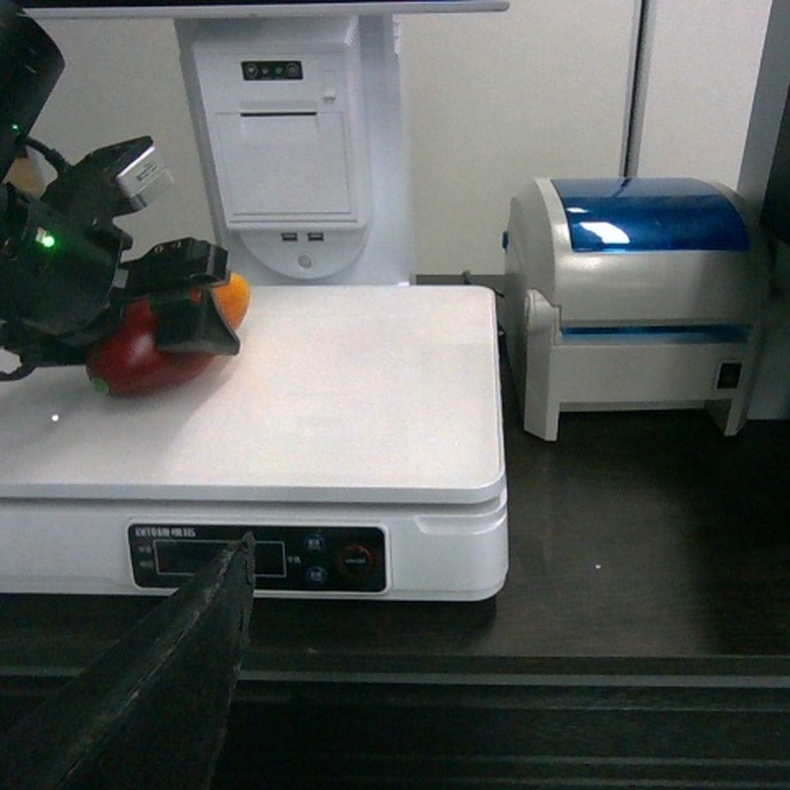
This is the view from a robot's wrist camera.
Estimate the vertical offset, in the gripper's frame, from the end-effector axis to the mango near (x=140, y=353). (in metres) It's 0.089 metres down.
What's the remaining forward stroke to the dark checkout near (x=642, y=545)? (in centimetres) 24.6 centimetres forward.
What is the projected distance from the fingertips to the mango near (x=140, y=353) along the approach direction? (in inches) Something like 10.2 inches.
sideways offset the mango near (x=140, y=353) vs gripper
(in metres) I'd say 0.189 metres left.
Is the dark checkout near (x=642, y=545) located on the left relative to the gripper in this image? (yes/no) No.
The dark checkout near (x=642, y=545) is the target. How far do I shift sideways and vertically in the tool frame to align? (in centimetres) Shift 10.6 centimetres right and 21.4 centimetres down.
